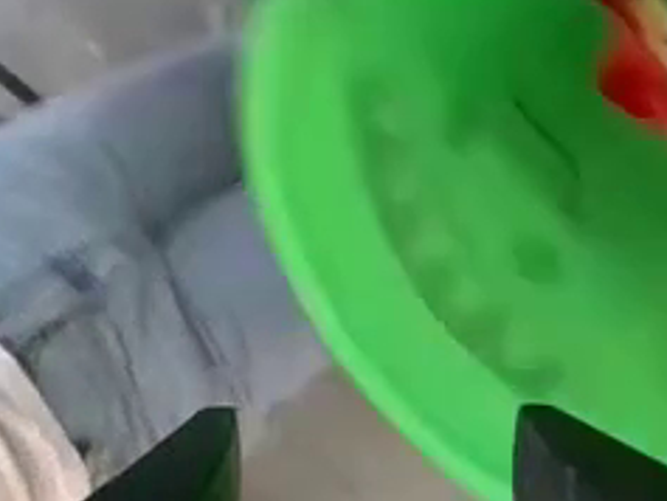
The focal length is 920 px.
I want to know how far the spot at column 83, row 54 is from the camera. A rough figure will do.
Depth: 73 in.
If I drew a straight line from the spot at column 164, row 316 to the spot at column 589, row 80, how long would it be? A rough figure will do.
Approximately 20 in.
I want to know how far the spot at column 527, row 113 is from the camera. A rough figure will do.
About 11 in from the camera.
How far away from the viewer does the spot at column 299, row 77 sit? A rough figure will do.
Close to 8 in.
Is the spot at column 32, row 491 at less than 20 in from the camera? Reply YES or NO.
NO
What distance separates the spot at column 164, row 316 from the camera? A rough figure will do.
29 in, roughly.
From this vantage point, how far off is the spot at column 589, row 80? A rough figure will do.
Maybe 11 in.
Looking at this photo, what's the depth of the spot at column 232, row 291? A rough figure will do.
The camera is 30 in from the spot at column 232, row 291.
